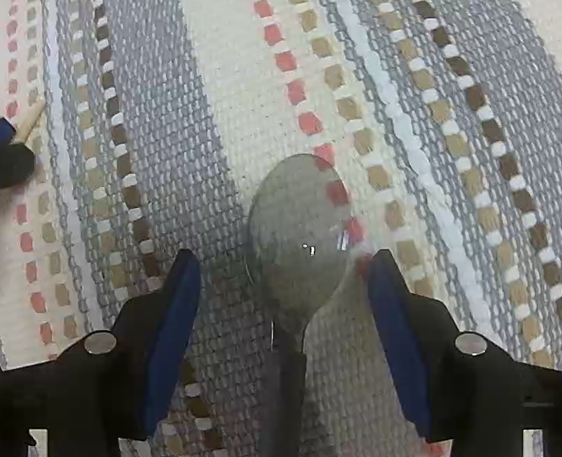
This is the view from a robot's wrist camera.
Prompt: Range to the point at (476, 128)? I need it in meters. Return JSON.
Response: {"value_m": 0.127}

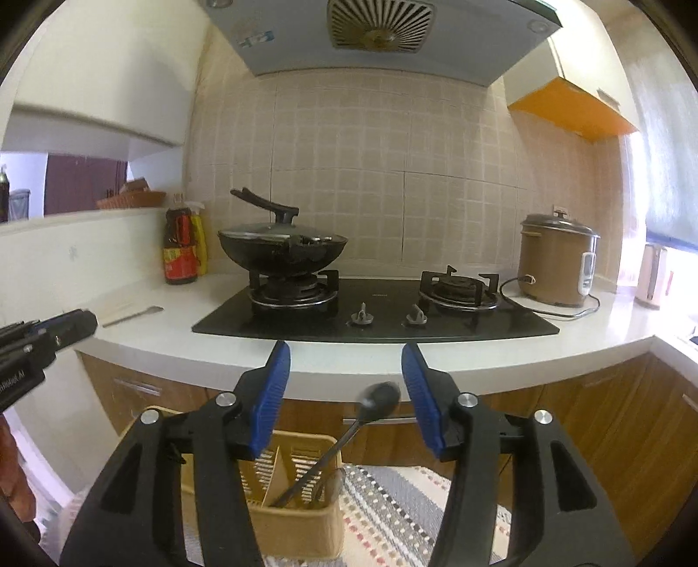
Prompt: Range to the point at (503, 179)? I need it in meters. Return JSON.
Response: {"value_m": 0.816}

